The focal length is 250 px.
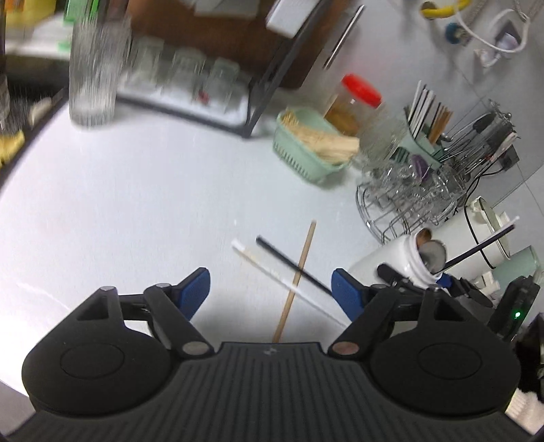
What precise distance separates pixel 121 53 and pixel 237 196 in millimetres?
265

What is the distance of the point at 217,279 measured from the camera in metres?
0.272

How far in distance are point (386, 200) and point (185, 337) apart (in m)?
0.499

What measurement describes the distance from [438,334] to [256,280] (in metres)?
0.251

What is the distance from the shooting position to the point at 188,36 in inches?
13.35

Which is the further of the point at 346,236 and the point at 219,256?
the point at 346,236

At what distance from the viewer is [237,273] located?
0.288 meters

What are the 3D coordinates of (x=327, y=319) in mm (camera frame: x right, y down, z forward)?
(73, 136, 310)

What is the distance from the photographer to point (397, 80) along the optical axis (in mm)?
480

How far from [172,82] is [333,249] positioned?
383mm

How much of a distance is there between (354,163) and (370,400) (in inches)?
22.23

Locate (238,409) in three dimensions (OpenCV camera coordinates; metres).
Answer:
(-0.006, 0.039, 0.040)

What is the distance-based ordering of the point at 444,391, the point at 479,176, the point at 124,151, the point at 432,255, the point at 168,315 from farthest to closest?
the point at 479,176, the point at 124,151, the point at 432,255, the point at 168,315, the point at 444,391

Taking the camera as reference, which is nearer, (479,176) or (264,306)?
(264,306)

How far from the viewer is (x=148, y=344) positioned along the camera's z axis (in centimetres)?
5.7

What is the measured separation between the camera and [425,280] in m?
0.260

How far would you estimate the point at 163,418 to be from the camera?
0.034 m

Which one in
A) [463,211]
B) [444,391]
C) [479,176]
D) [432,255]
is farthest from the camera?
[479,176]

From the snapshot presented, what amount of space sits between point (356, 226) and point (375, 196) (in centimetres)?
11.3

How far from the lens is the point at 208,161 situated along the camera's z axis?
1.186 ft

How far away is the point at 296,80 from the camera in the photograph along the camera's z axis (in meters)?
0.421

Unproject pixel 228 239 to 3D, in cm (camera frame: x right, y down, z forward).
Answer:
(-5.1, 3.1, 30.7)

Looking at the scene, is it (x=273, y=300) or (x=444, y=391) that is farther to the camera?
(x=273, y=300)
